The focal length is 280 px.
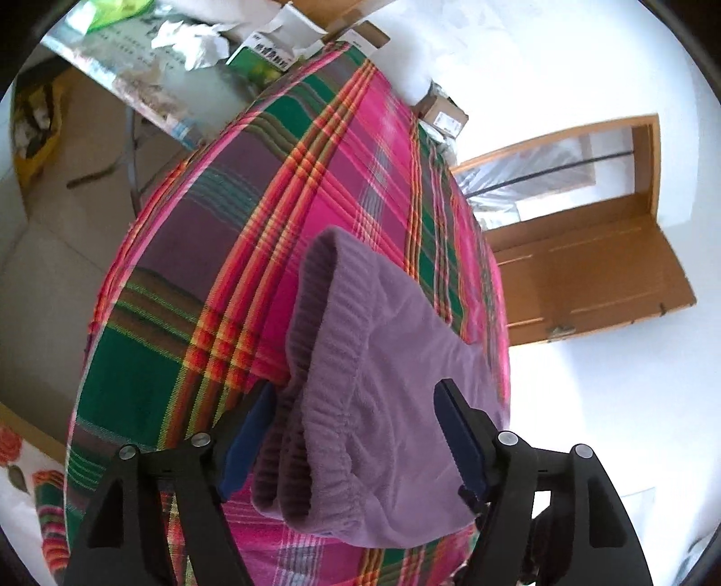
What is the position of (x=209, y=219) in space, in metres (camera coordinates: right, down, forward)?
(-0.069, -0.041, 0.109)

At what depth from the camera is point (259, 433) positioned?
9.1 cm

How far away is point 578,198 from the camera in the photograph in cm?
155.7

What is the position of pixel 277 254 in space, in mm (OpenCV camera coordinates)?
(-43, -29, 139)

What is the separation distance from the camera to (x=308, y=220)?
0.161 m

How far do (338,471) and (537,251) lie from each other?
2.084m

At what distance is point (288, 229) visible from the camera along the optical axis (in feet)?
0.483

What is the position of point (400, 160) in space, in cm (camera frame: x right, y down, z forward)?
(5.3, -18.8, 31.2)

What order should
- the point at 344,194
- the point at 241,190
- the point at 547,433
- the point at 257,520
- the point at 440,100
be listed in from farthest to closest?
the point at 547,433, the point at 440,100, the point at 344,194, the point at 241,190, the point at 257,520

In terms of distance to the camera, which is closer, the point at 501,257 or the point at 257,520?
the point at 257,520

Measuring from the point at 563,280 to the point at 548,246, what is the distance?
327 mm

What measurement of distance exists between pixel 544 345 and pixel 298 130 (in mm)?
1861

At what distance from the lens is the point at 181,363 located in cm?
9.0

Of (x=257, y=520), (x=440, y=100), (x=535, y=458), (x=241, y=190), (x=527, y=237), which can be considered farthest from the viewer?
(x=527, y=237)

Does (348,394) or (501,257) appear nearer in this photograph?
(348,394)

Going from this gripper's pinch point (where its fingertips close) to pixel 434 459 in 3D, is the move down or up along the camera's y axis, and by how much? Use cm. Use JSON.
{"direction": "down", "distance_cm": 9.4}

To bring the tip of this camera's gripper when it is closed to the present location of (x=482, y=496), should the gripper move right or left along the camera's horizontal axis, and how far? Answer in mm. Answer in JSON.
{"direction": "right", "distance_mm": 36}

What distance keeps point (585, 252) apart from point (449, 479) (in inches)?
76.34

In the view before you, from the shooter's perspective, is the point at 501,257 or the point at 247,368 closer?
the point at 247,368

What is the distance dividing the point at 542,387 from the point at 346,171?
70.28 inches

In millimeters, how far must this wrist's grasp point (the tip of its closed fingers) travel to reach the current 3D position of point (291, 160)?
141

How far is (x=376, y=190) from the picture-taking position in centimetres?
23.9

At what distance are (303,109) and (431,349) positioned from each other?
0.224 metres

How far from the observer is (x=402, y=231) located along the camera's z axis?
266 mm

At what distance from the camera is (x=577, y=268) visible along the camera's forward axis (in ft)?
4.540

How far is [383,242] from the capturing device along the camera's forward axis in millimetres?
230

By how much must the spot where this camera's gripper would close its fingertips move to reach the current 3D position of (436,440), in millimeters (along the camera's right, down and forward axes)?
(66, 77, 81)
